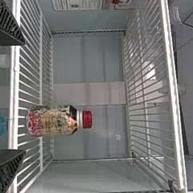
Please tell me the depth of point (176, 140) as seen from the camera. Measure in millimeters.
approximately 301 millimeters
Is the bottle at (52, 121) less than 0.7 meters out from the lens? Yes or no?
yes
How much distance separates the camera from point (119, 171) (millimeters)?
approximately 469 millimeters
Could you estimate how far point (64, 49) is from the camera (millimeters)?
approximately 662 millimeters
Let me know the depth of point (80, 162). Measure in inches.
approximately 22.7 inches
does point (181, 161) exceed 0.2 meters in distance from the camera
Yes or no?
yes
